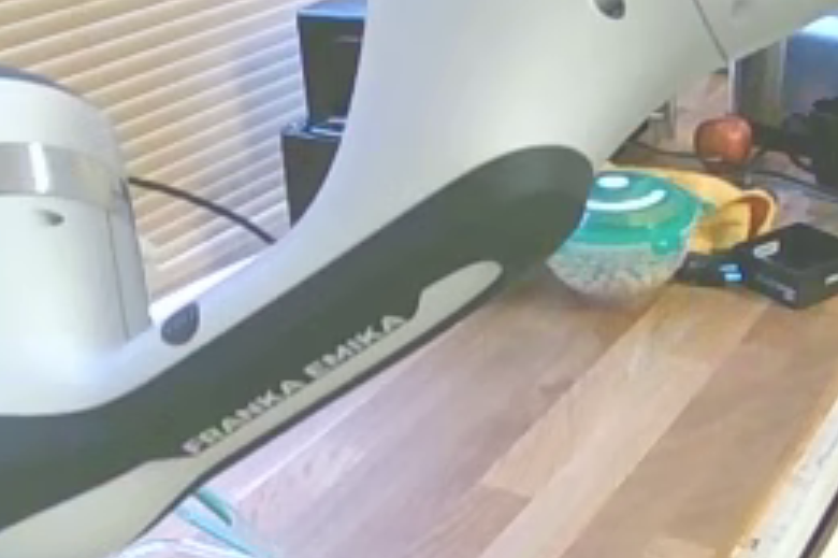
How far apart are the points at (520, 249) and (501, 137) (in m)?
0.036
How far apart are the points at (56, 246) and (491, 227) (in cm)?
15.7
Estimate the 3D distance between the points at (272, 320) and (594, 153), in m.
0.105
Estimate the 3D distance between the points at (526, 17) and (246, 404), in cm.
13.9
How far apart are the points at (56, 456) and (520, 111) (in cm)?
17.2
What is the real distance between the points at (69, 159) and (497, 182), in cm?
17.0
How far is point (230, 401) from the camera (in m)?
0.375
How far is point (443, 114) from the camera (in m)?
0.345
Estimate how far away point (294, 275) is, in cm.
36.4
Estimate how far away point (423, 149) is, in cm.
34.7
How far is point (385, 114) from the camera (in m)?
0.351
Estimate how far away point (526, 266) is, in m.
0.376
